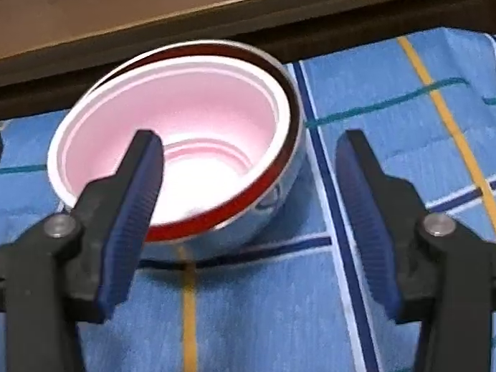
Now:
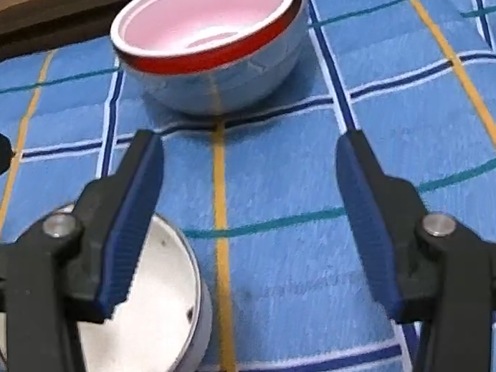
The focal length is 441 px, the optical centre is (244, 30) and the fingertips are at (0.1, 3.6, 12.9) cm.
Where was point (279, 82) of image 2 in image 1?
[265, 226]
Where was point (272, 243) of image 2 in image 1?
out of view
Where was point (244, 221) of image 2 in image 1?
out of view
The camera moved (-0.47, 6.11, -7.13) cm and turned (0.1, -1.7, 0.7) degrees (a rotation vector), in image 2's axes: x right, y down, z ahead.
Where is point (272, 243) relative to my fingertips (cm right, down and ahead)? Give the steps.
Same point in image 1: out of view, so can't triangulate
Estimated depth ≈ 20.3 cm
Right of the camera ≈ 1.4 cm
Down from the camera ≈ 10.7 cm
Offset = (right, down, depth) − fingertips = (1.4, 10.7, 20.3) − (0.1, 3.6, 12.9) = (1.3, 7.1, 7.4) cm
Between the fingers? no
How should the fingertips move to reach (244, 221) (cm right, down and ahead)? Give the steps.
Same point in image 1: out of view, so can't triangulate
Estimated depth ≈ 21.6 cm
Right of the camera ≈ 0.0 cm
Down from the camera ≈ 10.0 cm
Offset = (right, down, depth) − fingertips = (0.0, 10.0, 21.6) − (0.1, 3.6, 12.9) = (-0.1, 6.4, 8.7) cm
Between the fingers? no
